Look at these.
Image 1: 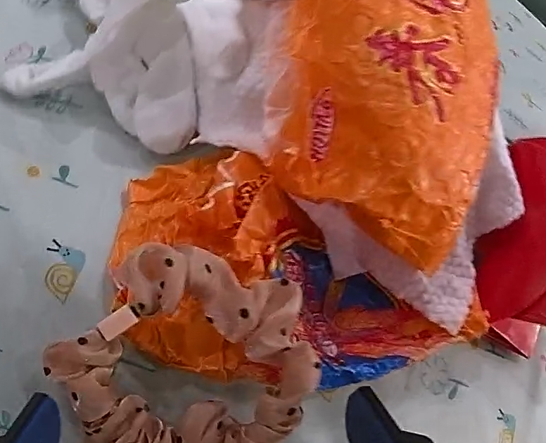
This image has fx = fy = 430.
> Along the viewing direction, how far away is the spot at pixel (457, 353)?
Depth: 16.5 centimeters.
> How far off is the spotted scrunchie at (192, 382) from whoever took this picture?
Estimated at 13.0 centimeters.
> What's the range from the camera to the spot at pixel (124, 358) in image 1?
Estimated at 12.6 centimeters.
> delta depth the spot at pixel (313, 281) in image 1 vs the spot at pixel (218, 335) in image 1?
Depth difference is 2.6 centimeters.
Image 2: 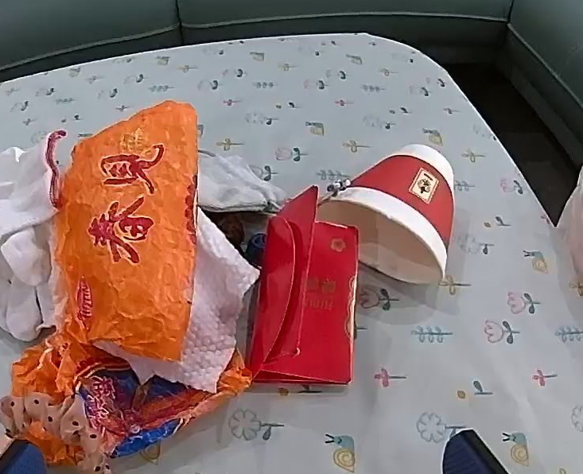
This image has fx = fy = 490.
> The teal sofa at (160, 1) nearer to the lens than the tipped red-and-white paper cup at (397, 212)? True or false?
False.
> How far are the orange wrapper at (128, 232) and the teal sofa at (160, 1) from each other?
Around 73.3 centimeters, point to point.
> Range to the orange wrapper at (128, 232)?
22.6 centimeters.
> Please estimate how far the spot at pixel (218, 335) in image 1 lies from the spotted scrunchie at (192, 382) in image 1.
They're about 2.1 centimeters apart.
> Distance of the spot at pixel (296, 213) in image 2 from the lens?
Somewhere near 24.8 centimeters.
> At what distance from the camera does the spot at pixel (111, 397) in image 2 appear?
I'd estimate 22.5 centimeters.
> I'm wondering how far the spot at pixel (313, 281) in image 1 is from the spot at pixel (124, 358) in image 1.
About 6.9 centimeters, straight-line.
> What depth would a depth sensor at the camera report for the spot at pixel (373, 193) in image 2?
It's roughly 28.0 centimeters from the lens.
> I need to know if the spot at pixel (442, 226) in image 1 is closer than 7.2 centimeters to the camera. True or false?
False.
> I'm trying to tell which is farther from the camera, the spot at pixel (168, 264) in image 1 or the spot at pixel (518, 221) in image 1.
Looks like the spot at pixel (518, 221) in image 1.
